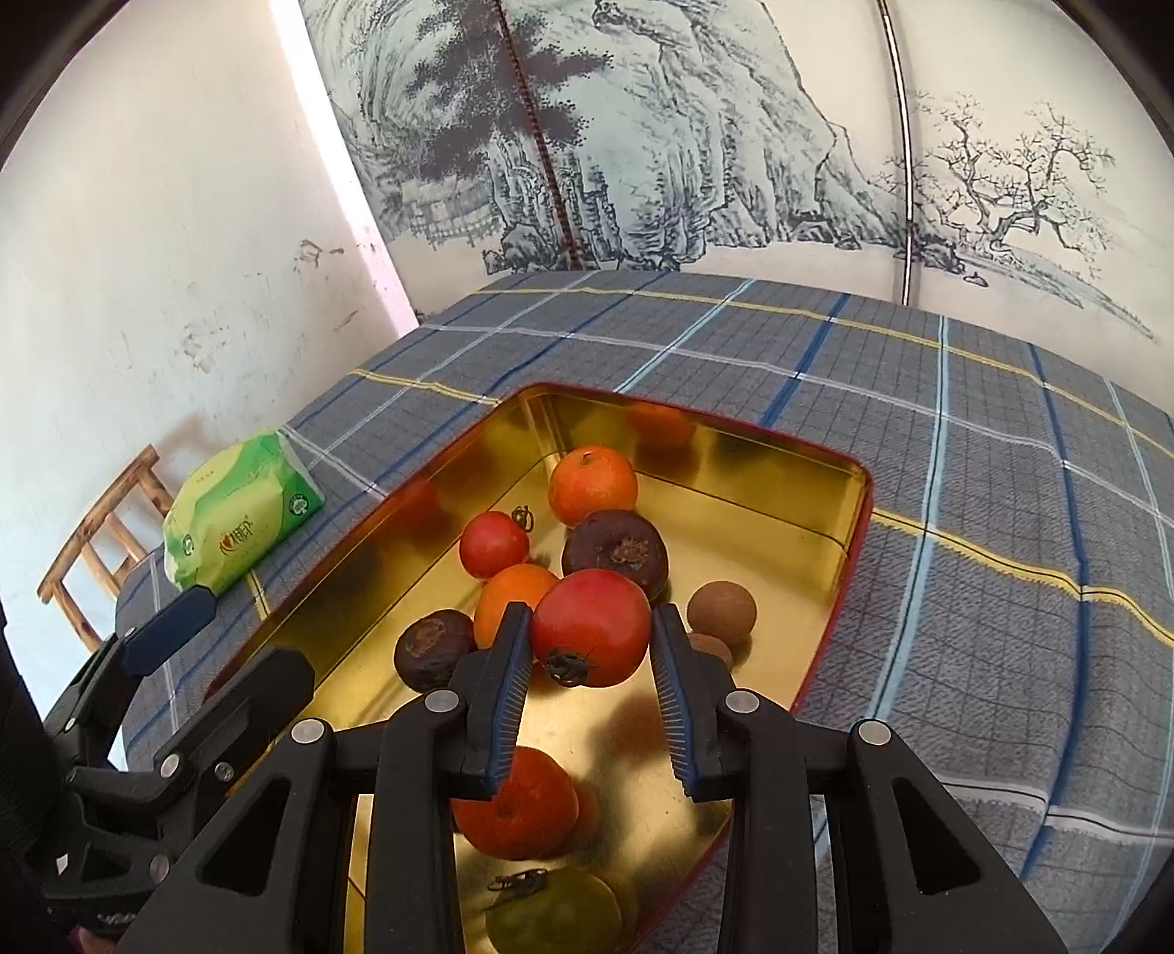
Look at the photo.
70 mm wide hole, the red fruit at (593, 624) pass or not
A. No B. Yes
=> B
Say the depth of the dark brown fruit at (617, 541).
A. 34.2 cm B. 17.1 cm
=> B
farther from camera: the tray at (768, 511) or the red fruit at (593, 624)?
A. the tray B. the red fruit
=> A
